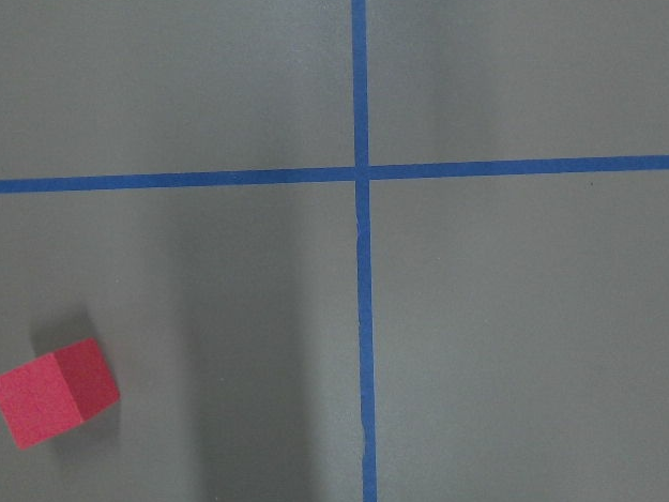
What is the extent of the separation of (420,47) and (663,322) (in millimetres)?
260

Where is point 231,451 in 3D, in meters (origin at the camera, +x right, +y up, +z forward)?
(-0.076, -0.149, 0.368)

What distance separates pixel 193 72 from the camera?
0.358 metres

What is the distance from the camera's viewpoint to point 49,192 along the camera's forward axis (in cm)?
36.8

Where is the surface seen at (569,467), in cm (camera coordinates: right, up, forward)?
(16.9, -15.6, 35.4)

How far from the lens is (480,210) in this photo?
35.1 centimetres

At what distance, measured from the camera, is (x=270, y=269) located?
0.361 meters

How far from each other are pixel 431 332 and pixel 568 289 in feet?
0.332

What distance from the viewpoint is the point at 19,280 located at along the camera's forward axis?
0.372 metres

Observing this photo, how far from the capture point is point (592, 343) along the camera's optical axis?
35.0 cm

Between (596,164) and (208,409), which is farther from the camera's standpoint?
(208,409)

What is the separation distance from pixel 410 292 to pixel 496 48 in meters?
0.183

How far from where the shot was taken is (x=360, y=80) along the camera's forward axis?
0.352m

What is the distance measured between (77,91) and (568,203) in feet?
1.197

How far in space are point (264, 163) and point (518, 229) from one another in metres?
0.188

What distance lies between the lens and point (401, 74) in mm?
350

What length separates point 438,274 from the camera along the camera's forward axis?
1.162ft

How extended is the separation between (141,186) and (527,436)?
1.095 feet

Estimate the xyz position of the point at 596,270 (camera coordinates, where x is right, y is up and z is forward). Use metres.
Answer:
(0.185, -0.014, 0.348)
